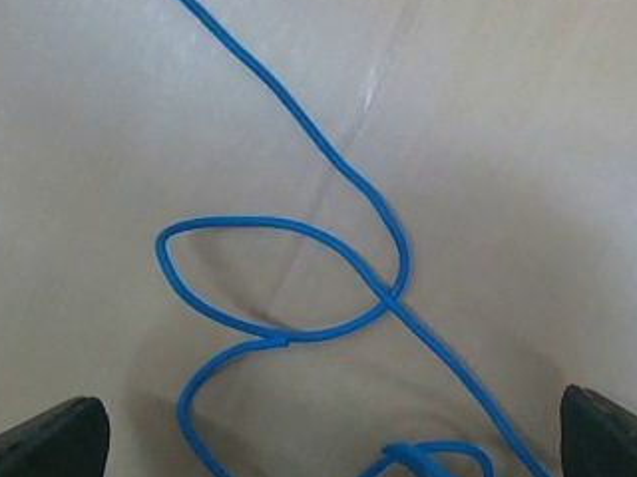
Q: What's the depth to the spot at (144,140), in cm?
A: Maybe 15.7 cm.
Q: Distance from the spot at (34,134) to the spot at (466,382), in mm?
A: Around 98 mm.
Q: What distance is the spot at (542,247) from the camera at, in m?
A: Maybe 0.149 m.
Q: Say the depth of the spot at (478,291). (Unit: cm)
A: 15.1 cm.
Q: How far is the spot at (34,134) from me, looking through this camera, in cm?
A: That's 16.0 cm.
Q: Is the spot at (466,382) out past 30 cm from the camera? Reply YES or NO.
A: NO
